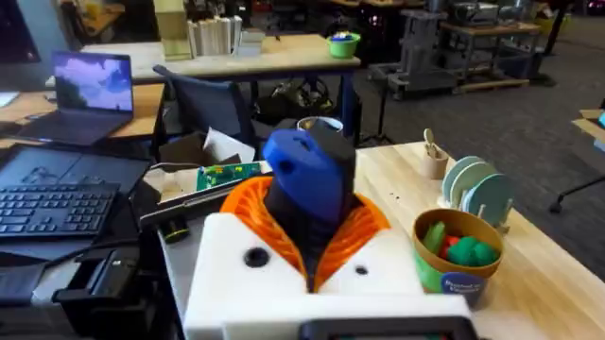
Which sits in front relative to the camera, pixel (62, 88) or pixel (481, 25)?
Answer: pixel (62, 88)
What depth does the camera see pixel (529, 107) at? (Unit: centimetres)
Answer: about 379 centimeters
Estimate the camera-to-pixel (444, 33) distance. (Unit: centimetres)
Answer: about 466 centimeters
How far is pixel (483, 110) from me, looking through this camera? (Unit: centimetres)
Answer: about 370 centimeters
